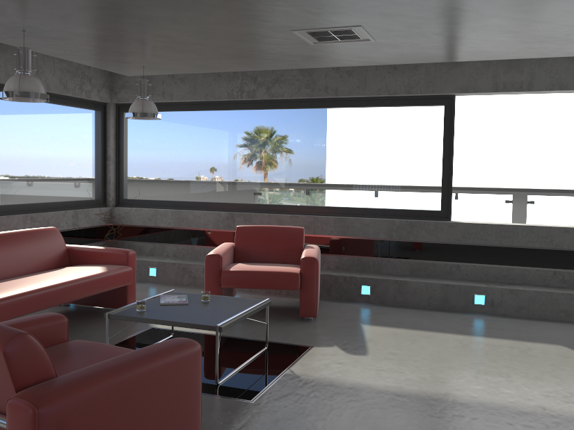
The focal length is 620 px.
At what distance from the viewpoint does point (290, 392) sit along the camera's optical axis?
14.1 ft

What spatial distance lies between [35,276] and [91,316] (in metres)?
0.83

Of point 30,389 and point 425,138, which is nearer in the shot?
point 30,389

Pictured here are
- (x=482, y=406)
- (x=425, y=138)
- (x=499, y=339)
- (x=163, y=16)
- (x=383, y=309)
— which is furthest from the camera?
(x=425, y=138)

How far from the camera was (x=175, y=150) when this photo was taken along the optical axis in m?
8.63

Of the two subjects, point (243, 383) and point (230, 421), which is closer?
point (230, 421)

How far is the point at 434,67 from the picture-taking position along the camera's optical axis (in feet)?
23.8

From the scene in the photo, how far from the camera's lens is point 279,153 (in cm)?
813

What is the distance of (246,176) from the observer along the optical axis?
8302 millimetres

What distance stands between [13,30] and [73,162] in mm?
3432

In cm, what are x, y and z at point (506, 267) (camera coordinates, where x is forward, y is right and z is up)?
(713, 250, -59)

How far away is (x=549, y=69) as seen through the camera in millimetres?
6849

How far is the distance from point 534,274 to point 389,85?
275 cm

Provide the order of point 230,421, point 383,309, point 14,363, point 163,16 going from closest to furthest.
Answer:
point 14,363 < point 230,421 < point 163,16 < point 383,309

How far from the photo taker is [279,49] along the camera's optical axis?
563 cm

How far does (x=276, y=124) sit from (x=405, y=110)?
1.68 m

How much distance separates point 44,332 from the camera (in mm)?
3468

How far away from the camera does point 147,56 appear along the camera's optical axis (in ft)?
19.8

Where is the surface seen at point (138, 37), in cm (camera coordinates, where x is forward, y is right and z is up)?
(518, -126, 150)

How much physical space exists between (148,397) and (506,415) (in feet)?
7.90

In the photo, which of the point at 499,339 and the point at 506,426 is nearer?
the point at 506,426

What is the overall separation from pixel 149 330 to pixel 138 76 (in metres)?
4.13

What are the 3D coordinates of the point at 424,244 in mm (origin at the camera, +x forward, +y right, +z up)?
(7408, 1631, -356)
